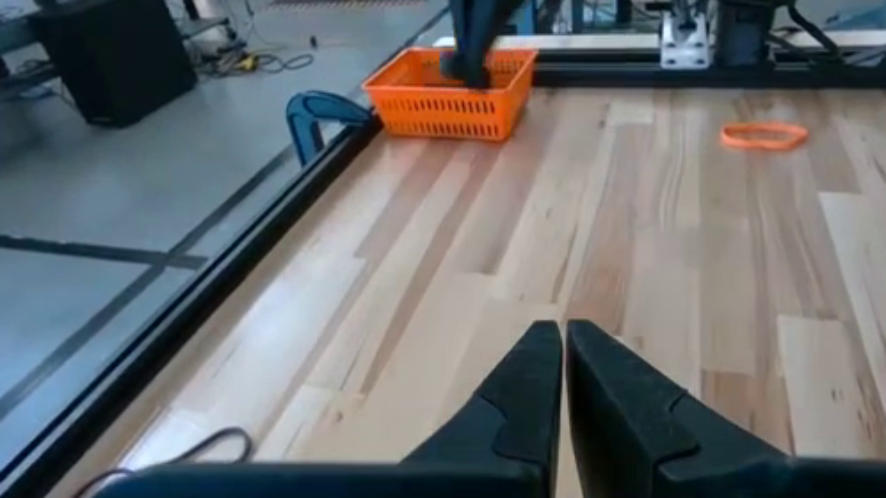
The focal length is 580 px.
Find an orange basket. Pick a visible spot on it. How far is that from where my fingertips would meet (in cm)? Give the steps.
Where the fingertips would meet: pixel (567, 349), depth ≈ 11.0 cm
Orange basket: pixel (426, 104), depth ≈ 55.0 cm
Ahead = object depth − fingertip depth = 55.0 − 11.0 = 44.0 cm
Right of the fingertips ≈ -9.4 cm
Down from the fingertips ≈ -15.7 cm
Distance = √(ahead² + right² + down²) = √(44.0² + (-9.4)² + (-15.7)²) = 47.7 cm
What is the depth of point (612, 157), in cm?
51.7
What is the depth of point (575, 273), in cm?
39.3
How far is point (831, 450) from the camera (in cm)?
27.0
